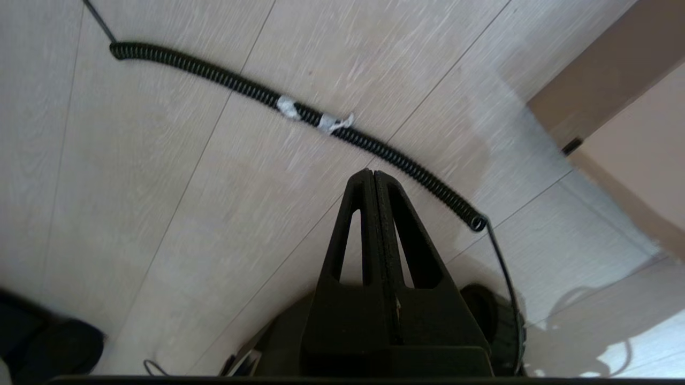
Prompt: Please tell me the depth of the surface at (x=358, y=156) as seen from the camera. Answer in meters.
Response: about 0.466 meters

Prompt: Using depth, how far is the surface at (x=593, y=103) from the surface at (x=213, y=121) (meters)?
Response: about 0.436 meters

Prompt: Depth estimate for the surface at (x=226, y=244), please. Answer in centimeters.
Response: about 61.7 centimeters

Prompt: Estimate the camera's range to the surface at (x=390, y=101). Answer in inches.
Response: about 16.2 inches

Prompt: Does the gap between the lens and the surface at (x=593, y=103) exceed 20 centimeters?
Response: yes

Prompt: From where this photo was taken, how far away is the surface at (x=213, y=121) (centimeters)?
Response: about 48.0 centimeters

